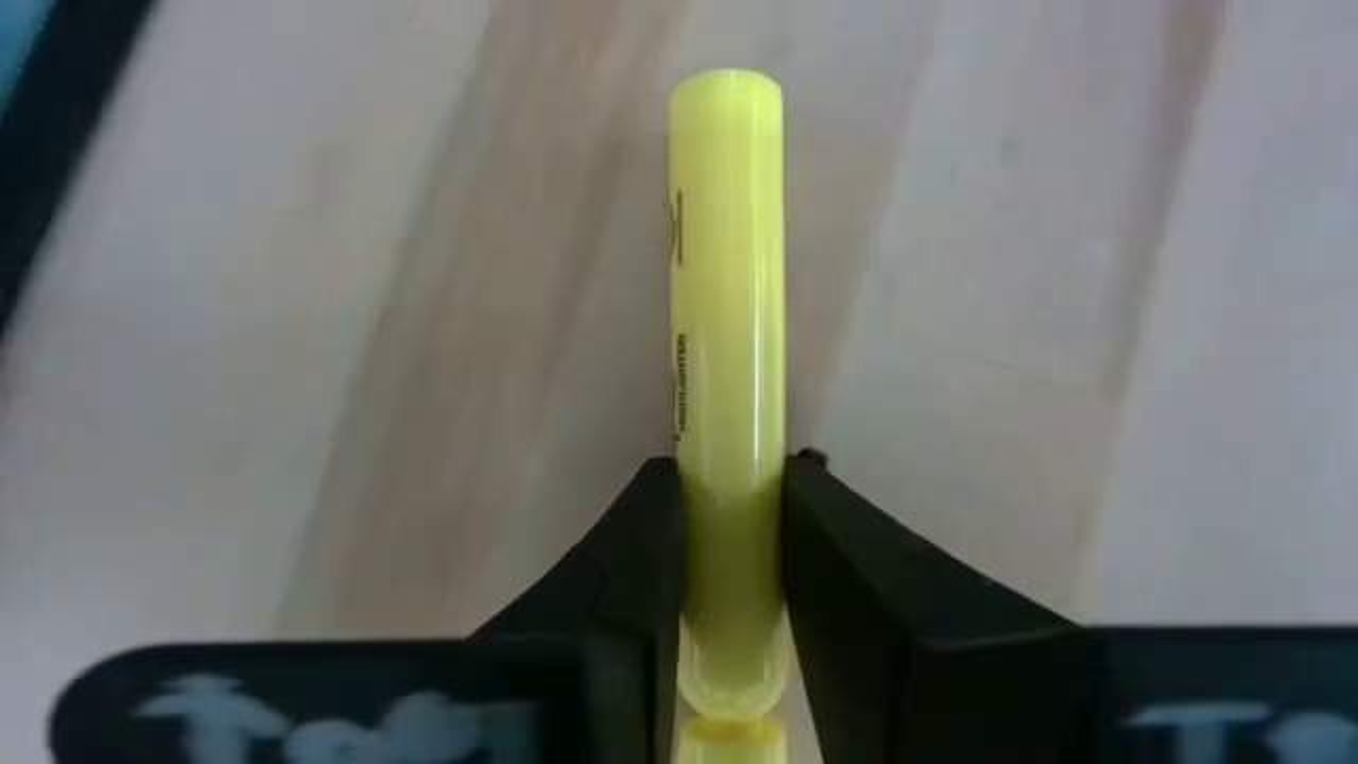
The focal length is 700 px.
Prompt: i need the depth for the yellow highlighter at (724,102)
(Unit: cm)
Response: I'd estimate 10.1 centimeters.

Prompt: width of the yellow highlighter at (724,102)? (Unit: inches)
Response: About 0.6 inches across.

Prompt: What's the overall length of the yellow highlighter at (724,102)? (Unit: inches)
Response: I make the yellow highlighter at (724,102) about 3.7 inches.

